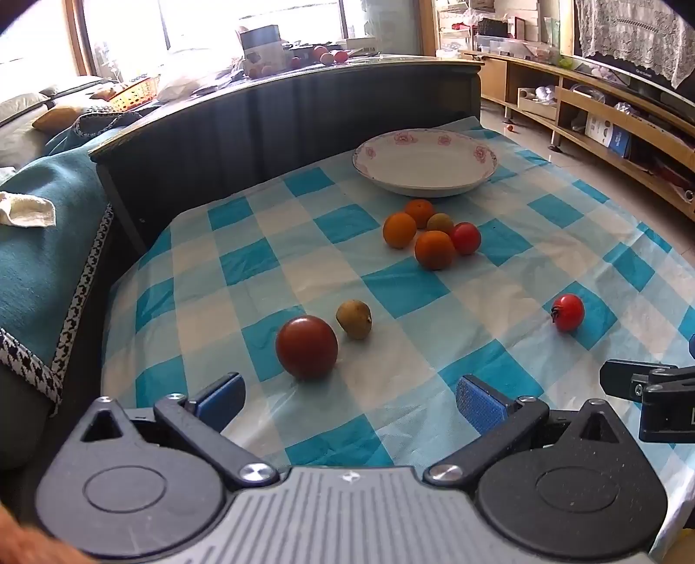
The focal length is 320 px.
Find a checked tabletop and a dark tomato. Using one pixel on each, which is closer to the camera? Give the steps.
Checked tabletop: pixel (303, 242), depth ≈ 32.7 cm
Dark tomato: pixel (306, 347), depth ≈ 20.0 cm
Depths: 20.0 < 32.7
Answer: dark tomato
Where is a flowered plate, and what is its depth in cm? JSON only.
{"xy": [486, 154], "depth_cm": 36.4}
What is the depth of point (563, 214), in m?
0.31
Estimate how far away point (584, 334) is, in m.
0.21
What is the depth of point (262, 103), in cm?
37.3
